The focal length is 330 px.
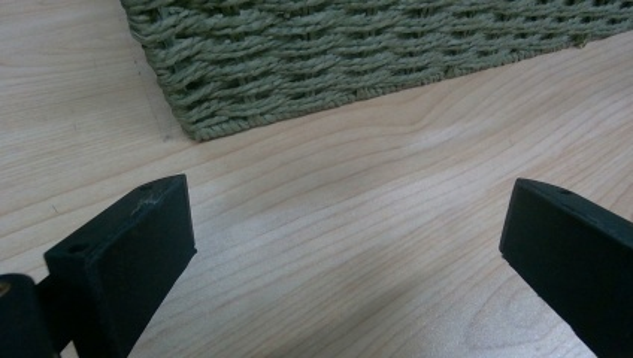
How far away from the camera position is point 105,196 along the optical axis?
5.66 inches

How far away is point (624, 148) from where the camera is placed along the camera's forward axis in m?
0.166

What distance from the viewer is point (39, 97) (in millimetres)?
170

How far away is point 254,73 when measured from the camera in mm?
138

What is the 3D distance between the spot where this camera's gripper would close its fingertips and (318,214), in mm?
32

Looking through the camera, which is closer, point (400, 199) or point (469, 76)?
point (400, 199)

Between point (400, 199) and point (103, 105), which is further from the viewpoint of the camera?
point (103, 105)

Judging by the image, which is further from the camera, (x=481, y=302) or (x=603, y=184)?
(x=603, y=184)

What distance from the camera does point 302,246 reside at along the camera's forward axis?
5.33 inches

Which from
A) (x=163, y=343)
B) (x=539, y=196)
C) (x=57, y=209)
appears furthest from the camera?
(x=57, y=209)

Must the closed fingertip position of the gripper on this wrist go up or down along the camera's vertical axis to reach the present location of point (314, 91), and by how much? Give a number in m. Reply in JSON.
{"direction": "up", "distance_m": 0.050}

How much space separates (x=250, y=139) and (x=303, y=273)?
0.072 metres

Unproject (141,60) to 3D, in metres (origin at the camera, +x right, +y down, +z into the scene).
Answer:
(-0.102, -0.069, 0.187)

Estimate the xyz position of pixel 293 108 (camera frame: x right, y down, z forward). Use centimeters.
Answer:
(-1.2, -3.5, 16.1)

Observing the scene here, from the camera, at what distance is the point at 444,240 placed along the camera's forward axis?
139 mm

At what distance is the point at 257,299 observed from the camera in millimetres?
125

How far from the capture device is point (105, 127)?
0.163 meters

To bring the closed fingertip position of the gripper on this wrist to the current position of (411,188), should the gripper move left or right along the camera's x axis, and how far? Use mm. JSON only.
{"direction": "right", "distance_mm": 34}

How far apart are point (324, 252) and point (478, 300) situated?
0.208 ft

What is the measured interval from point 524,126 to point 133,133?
0.665 feet

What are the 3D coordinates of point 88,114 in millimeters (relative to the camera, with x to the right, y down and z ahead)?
(-118, -34, 166)

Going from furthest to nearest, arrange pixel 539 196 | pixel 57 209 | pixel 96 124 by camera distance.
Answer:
pixel 96 124, pixel 57 209, pixel 539 196

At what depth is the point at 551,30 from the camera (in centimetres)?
18.7

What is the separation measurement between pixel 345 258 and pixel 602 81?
0.623 feet

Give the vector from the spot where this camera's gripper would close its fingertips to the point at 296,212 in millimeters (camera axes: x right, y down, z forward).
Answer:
(-19, 7, 29)

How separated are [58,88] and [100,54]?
0.102 feet
